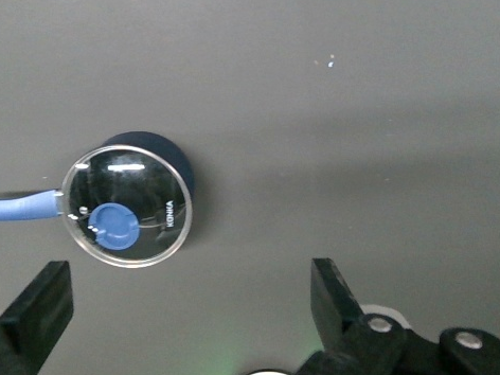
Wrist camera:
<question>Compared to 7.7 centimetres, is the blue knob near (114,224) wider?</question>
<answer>no</answer>
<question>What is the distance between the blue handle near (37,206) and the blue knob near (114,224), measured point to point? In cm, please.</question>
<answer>That's roughly 14.1 centimetres.</answer>
